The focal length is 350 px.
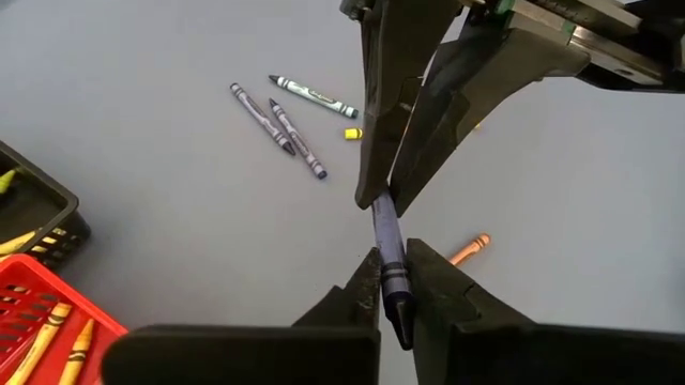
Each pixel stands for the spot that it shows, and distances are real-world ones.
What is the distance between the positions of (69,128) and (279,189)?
183 millimetres

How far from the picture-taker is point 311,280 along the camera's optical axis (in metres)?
0.261

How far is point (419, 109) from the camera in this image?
0.459ft

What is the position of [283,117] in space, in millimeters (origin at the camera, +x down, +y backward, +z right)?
(-71, -312, -56)

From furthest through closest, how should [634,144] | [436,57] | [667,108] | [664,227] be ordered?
1. [667,108]
2. [634,144]
3. [664,227]
4. [436,57]

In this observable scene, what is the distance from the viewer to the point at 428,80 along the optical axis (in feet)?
0.472

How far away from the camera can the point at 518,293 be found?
27.7 centimetres

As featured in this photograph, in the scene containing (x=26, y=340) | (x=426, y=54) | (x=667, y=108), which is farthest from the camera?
(x=667, y=108)

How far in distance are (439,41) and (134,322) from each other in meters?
0.254

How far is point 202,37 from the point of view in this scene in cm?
34.1

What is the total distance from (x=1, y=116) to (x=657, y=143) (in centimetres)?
61.6

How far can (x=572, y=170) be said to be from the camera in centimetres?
33.3

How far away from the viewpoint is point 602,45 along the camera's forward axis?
118 millimetres

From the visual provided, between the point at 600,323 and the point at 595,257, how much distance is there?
0.184ft

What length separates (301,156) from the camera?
11.92 inches

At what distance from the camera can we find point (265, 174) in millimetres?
291

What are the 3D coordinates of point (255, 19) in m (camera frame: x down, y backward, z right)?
(-0.184, -0.359, -0.094)

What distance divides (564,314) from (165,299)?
0.305 meters

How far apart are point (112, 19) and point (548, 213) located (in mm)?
454

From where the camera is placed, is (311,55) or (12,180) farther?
(311,55)

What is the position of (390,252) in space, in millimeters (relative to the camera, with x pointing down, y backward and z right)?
(15, -94, 12)

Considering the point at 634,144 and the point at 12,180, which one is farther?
the point at 634,144

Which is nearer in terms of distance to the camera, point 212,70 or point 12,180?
point 12,180
